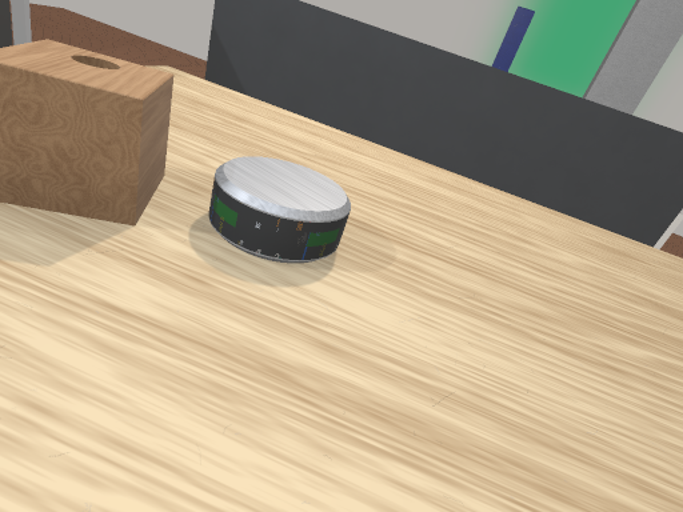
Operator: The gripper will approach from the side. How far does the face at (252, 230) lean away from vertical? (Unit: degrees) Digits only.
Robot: 0
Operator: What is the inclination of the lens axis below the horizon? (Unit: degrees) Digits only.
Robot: 28
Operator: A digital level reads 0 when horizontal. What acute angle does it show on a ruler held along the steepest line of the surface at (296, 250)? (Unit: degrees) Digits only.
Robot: 90
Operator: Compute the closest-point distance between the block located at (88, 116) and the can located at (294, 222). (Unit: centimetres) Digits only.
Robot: 3.6
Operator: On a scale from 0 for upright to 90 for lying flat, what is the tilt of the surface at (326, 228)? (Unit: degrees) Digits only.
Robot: 0
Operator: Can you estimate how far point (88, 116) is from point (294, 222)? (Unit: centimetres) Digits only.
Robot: 10.9
